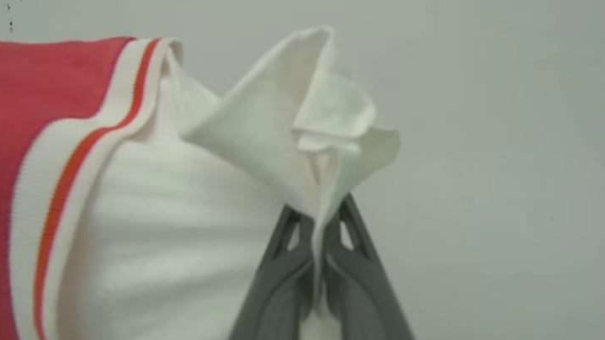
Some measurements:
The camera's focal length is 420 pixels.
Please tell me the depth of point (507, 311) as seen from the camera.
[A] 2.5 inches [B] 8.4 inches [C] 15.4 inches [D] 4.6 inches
[C]

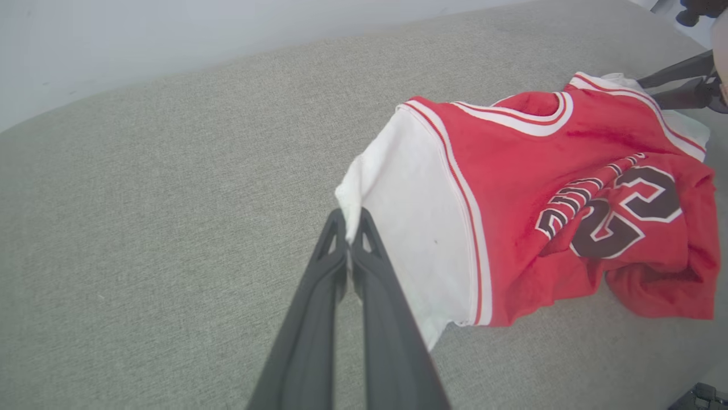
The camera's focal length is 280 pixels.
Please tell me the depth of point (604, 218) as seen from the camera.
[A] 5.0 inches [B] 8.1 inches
[B]

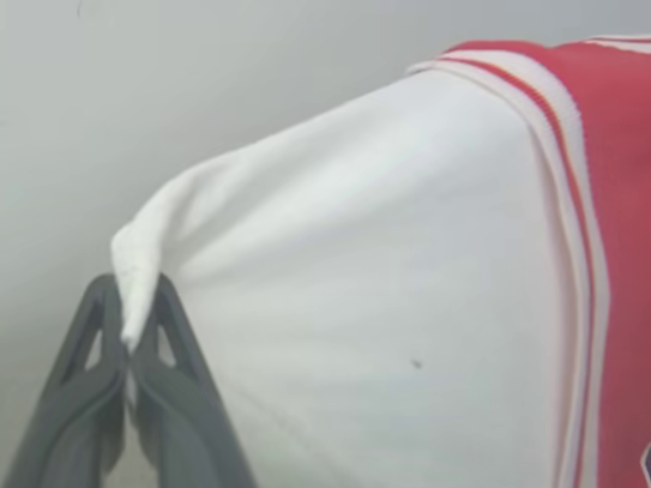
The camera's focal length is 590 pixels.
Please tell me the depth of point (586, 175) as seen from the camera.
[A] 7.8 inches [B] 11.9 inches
[A]

